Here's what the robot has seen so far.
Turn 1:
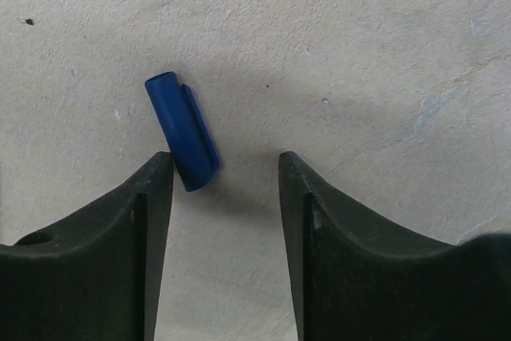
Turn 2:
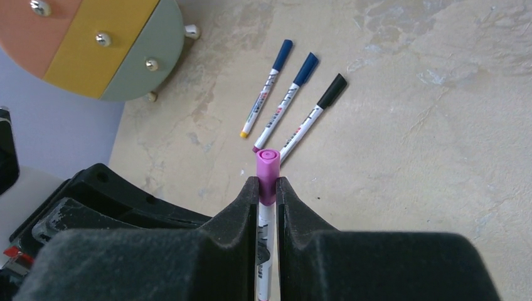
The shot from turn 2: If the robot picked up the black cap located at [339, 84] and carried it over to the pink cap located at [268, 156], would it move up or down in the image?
Down.
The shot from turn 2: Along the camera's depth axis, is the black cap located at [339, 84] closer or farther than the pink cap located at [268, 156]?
Farther.
